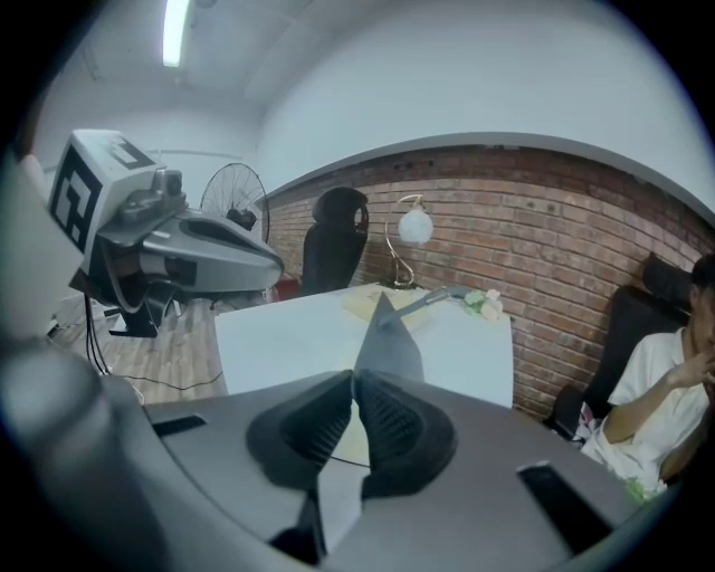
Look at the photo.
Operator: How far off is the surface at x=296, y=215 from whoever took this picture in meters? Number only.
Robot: 1.574
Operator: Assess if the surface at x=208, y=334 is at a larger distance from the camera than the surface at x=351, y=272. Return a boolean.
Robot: True
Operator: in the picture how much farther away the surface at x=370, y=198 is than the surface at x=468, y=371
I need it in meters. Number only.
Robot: 0.672
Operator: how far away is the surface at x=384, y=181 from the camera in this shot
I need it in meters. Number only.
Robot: 0.860
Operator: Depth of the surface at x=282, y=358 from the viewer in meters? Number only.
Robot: 0.274
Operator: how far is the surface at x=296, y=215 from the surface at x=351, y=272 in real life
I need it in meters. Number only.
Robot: 1.103
